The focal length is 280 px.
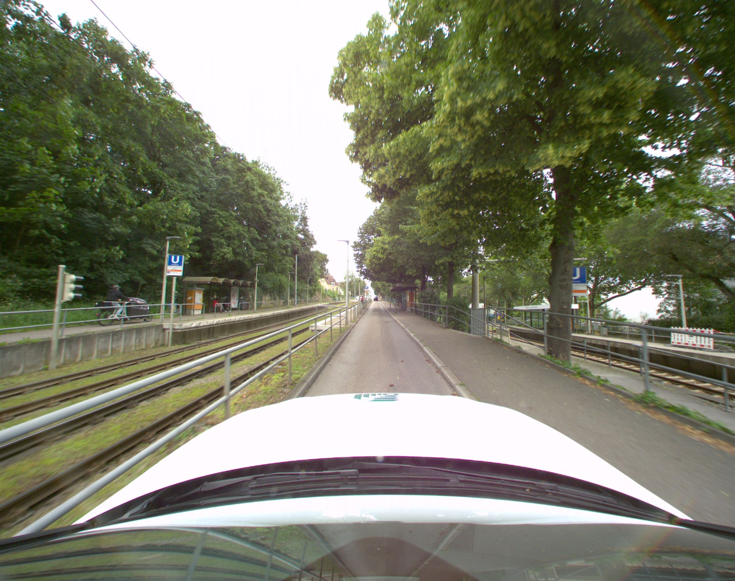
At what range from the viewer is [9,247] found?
14.3m

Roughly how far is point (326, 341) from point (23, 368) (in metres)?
8.46

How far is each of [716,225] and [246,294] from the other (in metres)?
36.9

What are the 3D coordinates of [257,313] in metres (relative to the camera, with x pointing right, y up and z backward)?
(-9.99, -2.09, -23.91)

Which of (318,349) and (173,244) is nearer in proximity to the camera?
(318,349)

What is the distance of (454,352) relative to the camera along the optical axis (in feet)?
21.4

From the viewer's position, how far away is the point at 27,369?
786cm

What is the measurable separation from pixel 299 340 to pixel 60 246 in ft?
37.3

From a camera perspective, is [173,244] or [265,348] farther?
[173,244]

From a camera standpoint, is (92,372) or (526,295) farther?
(526,295)

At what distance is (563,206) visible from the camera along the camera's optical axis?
5.52 metres

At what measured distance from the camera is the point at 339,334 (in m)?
10.2

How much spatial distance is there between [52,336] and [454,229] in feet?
44.5

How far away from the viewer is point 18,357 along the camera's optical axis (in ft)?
25.2

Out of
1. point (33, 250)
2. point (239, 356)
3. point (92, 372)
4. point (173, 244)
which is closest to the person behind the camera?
point (92, 372)

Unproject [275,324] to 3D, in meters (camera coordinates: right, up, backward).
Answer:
(-8.07, -2.95, -22.86)

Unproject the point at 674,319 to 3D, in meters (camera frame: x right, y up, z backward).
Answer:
(31.20, -3.17, -28.45)

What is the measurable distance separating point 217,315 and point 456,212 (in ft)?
66.8

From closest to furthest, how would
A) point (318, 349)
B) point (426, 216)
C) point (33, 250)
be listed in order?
point (426, 216) < point (318, 349) < point (33, 250)

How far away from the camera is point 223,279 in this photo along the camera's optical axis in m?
21.2

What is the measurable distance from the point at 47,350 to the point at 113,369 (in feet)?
5.81

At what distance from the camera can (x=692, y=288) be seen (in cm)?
2796

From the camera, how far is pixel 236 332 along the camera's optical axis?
757 inches
